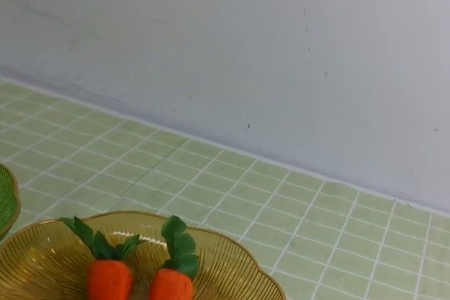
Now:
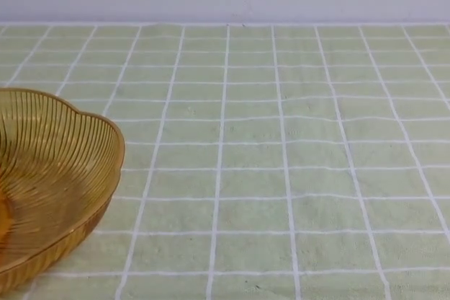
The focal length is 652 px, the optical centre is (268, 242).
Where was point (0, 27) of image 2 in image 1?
[217, 149]
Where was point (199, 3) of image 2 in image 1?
[377, 176]
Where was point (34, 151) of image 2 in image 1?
[218, 286]
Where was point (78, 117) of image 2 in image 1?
[259, 274]
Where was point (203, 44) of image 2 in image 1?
[370, 214]
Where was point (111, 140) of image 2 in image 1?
out of view
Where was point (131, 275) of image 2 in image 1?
out of view
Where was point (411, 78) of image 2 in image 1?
out of view
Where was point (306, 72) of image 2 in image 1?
[447, 272]
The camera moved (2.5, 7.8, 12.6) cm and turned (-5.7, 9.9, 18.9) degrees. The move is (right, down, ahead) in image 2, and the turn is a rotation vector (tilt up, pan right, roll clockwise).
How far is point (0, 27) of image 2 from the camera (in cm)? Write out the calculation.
Same point in image 1: (217, 149)
Lens distortion: small
Corrected for the turn = (217, 149) rotated by (5.7, -9.9, -18.9) degrees = (61, 120)
Shift in y = 120 - 27 = 93 px
Pixels from centre = 120 - 242 = -122 px
Depth = (focal length · move down - pixels from centre · move ahead) / shift = (652 · 7.8 - (-122) · 12.6) / 93 = (5085.6 - (-1537.2)) / 93 = 6622.8 / 93 = 71.2 cm
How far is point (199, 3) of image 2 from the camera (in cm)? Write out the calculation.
Same point in image 1: (377, 176)
Lens distortion: small
Corrected for the turn = (377, 176) rotated by (5.7, -9.9, -18.9) degrees = (228, 98)
Shift in y = 98 - 3 = 95 px
Pixels from centre = 98 - 242 = -144 px
Depth = (focal length · move down - pixels from centre · move ahead) / shift = (652 · 7.8 - (-144) · 12.6) / 95 = (5085.6 - (-1814.4)) / 95 = 6900 / 95 = 72.6 cm
